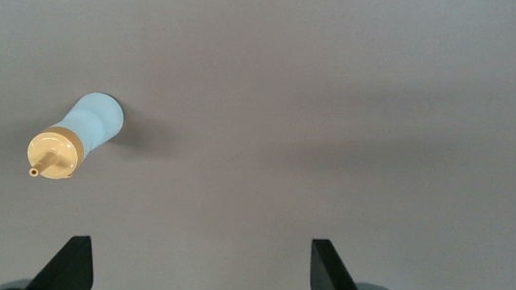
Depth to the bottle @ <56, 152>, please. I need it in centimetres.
38
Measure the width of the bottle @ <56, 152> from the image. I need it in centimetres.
5
